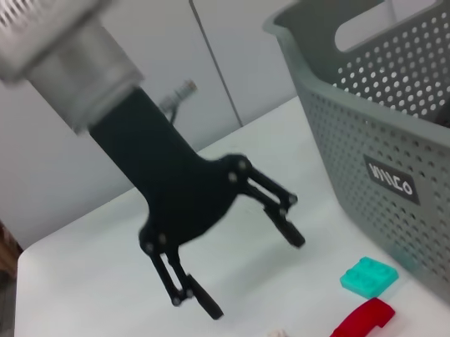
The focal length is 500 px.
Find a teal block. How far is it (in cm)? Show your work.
Position in the image: (371, 277)
Edges: (354, 292), (383, 264)
Size in the image = sqrt((383 - 354)^2 + (292 - 264)^2) = 40 px
Real size: about 3.2 cm
Distance from the camera = focal length * real size / size in the image = 500 * 3.2 / 40 = 40.0 cm
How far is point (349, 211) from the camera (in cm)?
44.7
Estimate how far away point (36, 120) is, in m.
0.691
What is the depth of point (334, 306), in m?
0.396
